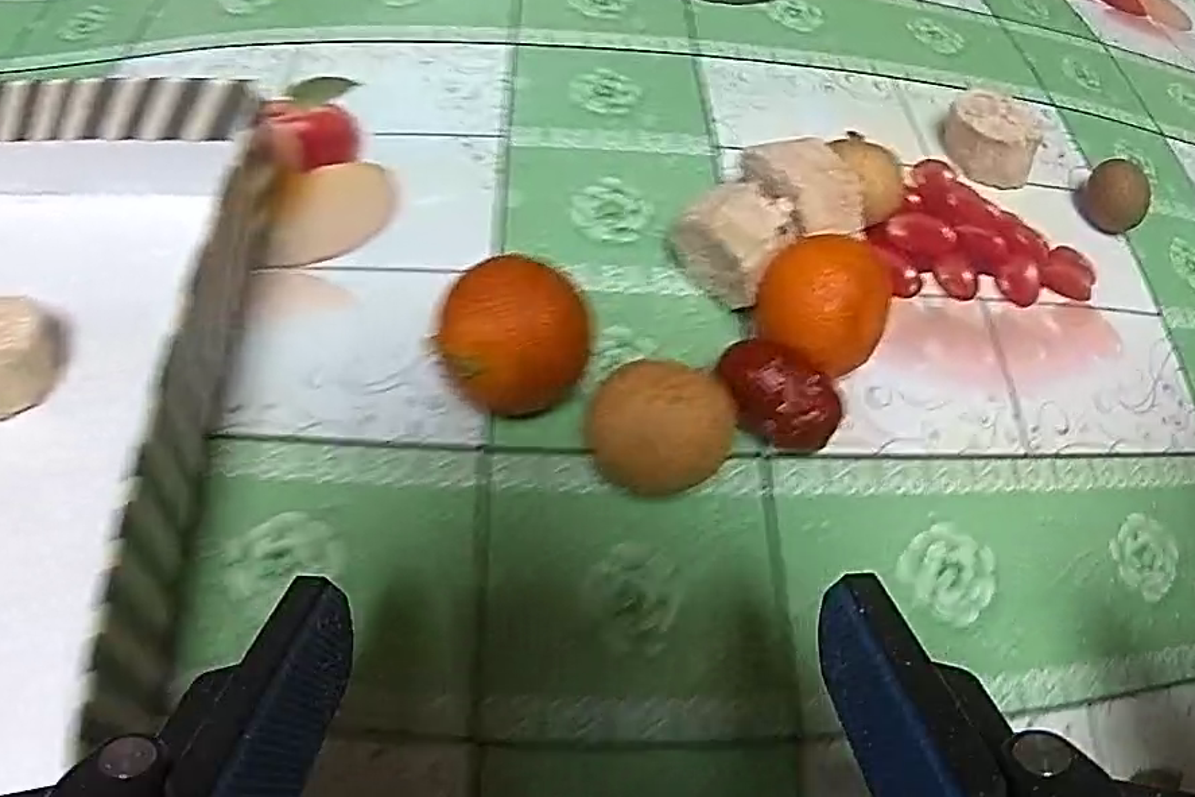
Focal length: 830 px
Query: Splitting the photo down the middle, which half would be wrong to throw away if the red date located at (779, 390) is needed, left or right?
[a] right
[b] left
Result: [a]
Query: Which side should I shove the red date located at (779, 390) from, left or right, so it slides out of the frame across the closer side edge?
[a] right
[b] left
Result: [b]
